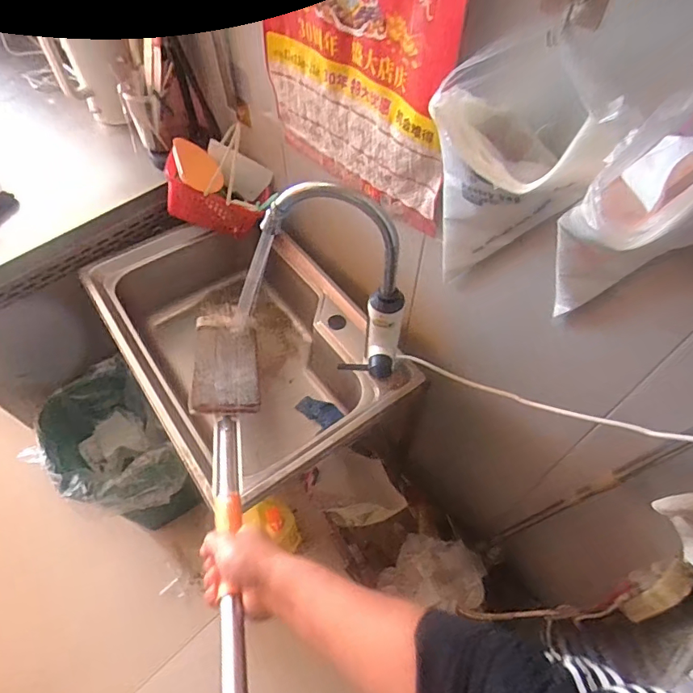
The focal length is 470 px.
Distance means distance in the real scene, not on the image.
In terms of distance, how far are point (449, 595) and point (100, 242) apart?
1.190 m

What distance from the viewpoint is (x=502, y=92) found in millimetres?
540

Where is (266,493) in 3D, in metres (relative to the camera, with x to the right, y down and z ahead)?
(-0.134, 0.247, 0.785)

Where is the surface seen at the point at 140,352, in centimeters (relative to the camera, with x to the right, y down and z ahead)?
(-41.4, 1.2, 93.6)

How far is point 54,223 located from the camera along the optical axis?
1.036 metres

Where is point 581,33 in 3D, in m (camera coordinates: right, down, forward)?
(0.236, -0.315, 0.469)

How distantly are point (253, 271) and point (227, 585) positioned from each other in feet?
1.578

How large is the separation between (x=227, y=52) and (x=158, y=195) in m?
0.347

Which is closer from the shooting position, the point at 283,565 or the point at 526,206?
the point at 283,565

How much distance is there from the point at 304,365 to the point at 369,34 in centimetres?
68.9

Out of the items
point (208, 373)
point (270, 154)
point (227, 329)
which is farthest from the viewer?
point (270, 154)

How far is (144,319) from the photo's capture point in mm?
1153

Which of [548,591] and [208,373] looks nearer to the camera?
[208,373]

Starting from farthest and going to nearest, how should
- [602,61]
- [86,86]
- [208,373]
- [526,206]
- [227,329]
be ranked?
[86,86], [227,329], [208,373], [526,206], [602,61]

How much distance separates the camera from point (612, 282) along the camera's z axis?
22.75 inches

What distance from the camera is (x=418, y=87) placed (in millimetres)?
627

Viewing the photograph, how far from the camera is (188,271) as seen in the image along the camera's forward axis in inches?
44.91

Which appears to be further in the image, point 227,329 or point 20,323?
point 20,323

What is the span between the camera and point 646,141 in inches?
16.48

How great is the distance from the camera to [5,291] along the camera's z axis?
3.346 feet

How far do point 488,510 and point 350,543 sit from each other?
1.310 feet

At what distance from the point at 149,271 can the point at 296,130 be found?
1.543 ft

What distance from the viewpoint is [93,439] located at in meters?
1.293
